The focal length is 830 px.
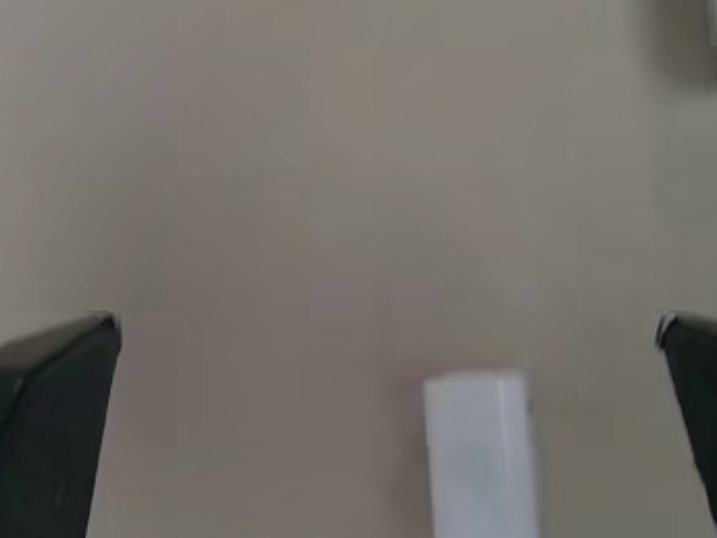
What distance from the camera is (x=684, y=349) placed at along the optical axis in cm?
9.9

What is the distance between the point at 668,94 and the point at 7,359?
169mm

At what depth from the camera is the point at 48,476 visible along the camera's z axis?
0.08m

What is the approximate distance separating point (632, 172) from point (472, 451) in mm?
78

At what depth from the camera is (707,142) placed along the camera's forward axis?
0.20 m

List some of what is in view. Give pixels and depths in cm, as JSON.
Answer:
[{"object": "charger", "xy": [482, 476], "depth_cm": 17.5}]

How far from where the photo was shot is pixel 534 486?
0.17 m

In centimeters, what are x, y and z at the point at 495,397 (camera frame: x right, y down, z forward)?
(2.8, 2.7, 17.5)

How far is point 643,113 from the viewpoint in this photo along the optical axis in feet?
0.66

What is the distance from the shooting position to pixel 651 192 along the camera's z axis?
198 mm

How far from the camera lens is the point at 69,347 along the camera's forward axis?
8.4 cm

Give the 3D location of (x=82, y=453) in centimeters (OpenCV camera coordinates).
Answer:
(-3.0, 2.0, 8.6)

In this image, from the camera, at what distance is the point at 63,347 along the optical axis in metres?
0.08
